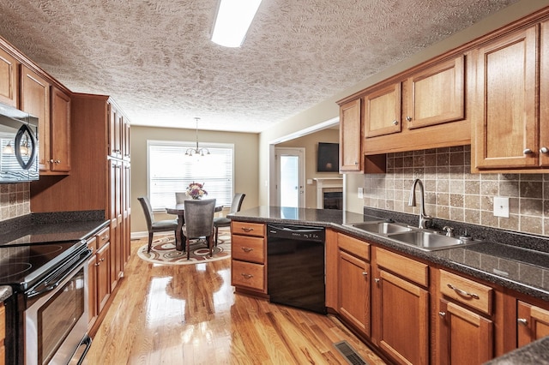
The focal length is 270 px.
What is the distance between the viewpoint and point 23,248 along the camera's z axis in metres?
1.80

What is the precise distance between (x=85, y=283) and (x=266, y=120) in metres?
3.98

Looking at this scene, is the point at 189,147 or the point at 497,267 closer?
the point at 497,267

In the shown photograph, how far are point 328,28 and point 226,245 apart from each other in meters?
4.08

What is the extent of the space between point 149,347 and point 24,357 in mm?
975

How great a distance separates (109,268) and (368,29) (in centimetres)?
320

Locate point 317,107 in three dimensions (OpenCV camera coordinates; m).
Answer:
(0.65, -1.13, 4.10)

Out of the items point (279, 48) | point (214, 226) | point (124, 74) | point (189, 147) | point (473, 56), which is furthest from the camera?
point (189, 147)

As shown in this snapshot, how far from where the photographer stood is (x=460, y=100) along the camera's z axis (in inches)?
67.1

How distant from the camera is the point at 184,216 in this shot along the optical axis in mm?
4461

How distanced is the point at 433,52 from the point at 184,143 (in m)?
5.10

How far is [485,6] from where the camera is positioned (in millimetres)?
1728

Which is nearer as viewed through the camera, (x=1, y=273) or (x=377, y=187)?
(x=1, y=273)

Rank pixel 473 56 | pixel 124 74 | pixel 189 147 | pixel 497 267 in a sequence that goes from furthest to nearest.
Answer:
pixel 189 147 > pixel 124 74 > pixel 473 56 > pixel 497 267

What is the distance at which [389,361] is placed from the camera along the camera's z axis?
190cm

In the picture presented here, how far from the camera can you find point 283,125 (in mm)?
5324

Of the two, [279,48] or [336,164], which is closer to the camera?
[279,48]

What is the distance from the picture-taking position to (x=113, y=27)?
1944 millimetres

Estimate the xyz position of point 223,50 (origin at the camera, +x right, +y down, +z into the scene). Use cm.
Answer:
(-43, -112, 232)

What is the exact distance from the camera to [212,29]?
6.23 ft

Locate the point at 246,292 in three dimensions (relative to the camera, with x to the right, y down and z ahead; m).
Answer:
(-0.31, 1.23, 3.04)

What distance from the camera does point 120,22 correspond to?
1.88 meters

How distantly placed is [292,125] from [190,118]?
1888 mm
